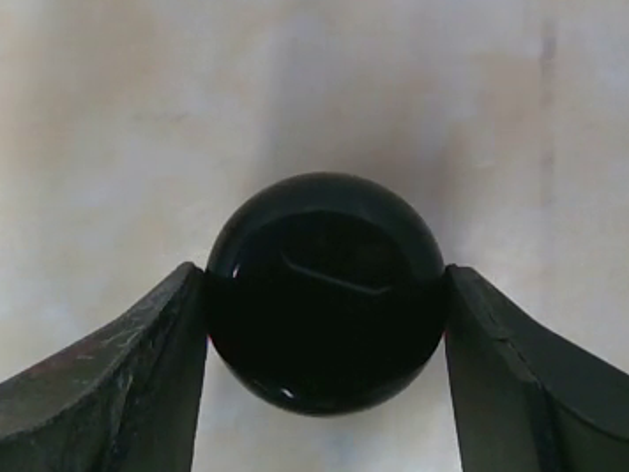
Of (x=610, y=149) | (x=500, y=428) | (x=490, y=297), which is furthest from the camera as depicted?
(x=610, y=149)

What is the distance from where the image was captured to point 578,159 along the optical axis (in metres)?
0.165

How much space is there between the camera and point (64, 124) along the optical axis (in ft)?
0.560

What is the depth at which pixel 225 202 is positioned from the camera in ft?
0.562

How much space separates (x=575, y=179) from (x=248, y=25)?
8.8 cm

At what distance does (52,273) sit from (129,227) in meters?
0.023

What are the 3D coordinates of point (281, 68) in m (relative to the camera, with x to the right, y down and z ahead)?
(-0.008, -0.041, 0.166)

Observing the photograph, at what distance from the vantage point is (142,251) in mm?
174

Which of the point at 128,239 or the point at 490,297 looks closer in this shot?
the point at 490,297

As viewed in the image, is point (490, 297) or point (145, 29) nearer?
point (490, 297)

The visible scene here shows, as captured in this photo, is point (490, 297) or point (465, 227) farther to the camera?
point (465, 227)

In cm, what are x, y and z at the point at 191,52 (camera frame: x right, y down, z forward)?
(-3.0, -4.5, 16.7)

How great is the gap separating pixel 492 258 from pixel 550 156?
0.095 feet

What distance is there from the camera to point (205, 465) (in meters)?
0.181

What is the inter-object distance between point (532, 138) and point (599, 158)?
0.017 meters

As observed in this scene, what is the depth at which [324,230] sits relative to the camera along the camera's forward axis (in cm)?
13.2

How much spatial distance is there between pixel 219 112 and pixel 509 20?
7.4 cm

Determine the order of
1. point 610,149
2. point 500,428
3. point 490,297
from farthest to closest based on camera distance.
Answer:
point 610,149
point 490,297
point 500,428

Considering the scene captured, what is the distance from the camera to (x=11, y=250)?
176 millimetres

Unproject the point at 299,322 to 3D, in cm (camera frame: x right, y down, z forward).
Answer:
(-0.3, 1.6, 13.4)

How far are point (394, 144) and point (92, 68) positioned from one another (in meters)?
0.076

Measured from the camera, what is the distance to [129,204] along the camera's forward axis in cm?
17.3

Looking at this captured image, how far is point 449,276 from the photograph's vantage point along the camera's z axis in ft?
0.469
